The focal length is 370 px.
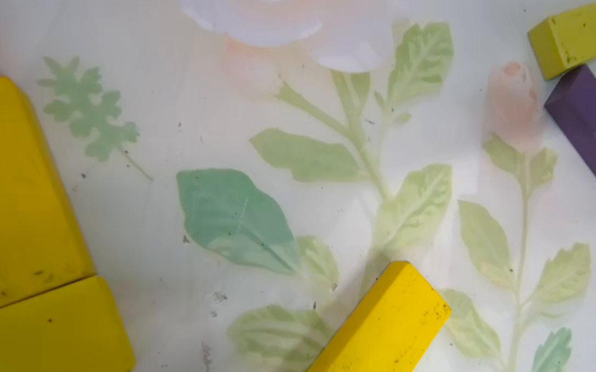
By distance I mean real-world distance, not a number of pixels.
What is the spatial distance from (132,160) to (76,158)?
16 mm

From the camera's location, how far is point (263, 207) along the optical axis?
0.492 feet

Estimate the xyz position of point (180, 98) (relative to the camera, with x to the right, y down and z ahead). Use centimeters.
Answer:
(-4.2, -2.9, 15.1)

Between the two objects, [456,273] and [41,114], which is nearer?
[41,114]

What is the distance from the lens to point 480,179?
17.9 cm

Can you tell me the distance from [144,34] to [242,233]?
76 mm

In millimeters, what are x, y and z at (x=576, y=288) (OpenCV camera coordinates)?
(157, 54, 182)

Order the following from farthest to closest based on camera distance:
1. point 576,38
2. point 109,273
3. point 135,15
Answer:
point 576,38 > point 135,15 > point 109,273

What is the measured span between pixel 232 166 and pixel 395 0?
0.112 m

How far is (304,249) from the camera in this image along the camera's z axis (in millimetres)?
151

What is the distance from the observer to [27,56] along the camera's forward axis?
14.2 centimetres

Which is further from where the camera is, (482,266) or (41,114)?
(482,266)

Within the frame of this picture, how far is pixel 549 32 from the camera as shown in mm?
195

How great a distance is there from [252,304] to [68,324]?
0.055 metres

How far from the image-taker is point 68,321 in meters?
0.115

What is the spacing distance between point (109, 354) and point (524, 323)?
182mm

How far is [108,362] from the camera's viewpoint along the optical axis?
0.115 m

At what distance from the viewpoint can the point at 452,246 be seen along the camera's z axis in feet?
0.549

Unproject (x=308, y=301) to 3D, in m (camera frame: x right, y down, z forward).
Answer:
(0.005, 0.044, 0.147)

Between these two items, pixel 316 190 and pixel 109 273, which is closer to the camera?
pixel 109 273

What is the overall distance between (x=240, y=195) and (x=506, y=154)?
5.50 inches

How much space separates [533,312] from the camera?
0.172m

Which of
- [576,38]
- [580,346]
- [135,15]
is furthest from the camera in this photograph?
[576,38]
